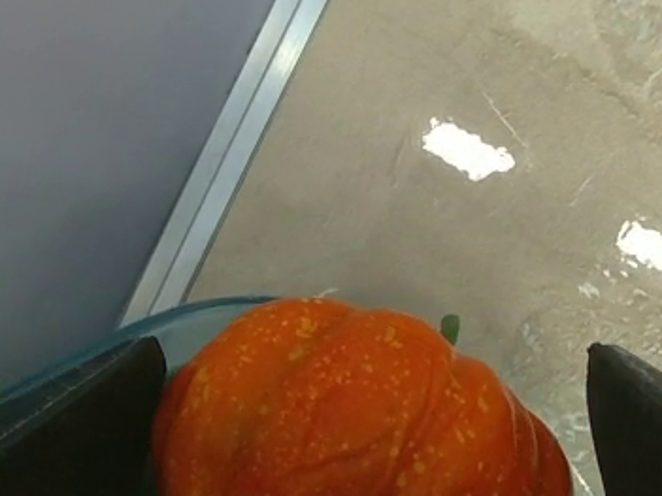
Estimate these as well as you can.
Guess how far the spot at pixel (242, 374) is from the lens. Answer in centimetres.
12.3 cm

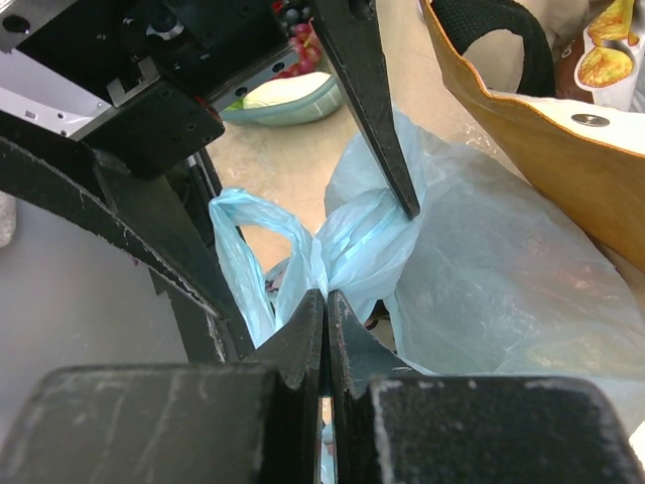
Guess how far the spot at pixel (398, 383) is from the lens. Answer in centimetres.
3.3 cm

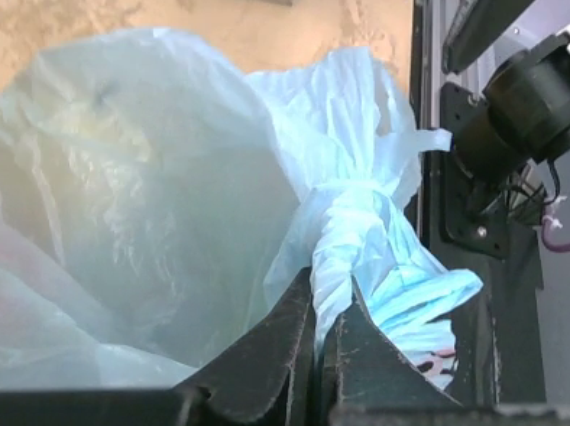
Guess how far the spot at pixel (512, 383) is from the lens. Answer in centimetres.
42.6 cm

